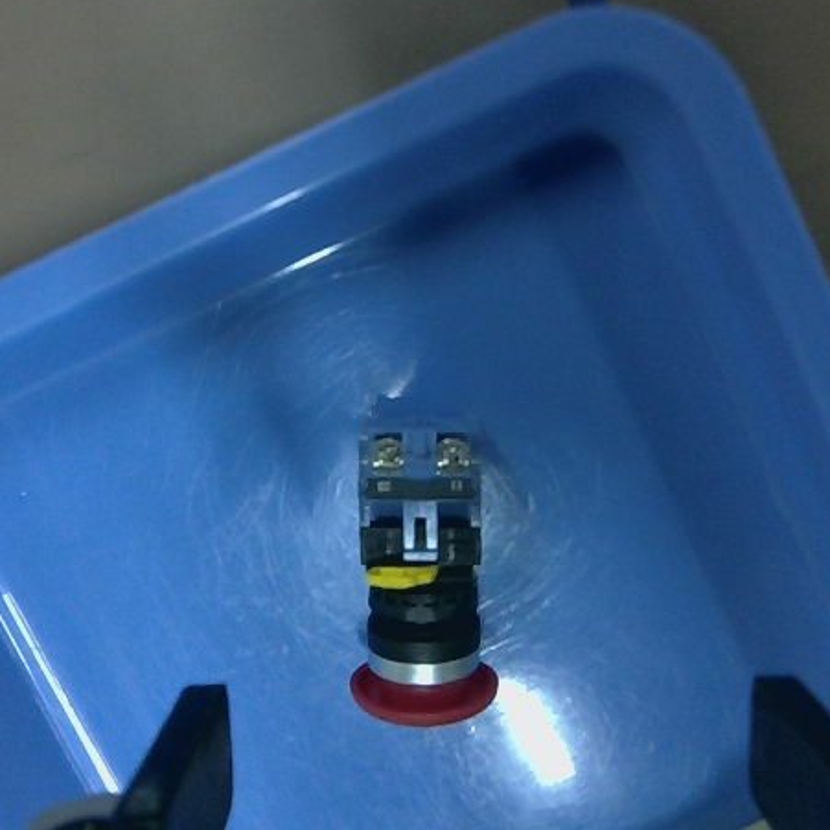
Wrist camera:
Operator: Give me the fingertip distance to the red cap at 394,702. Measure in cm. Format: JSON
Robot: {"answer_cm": 5.7}
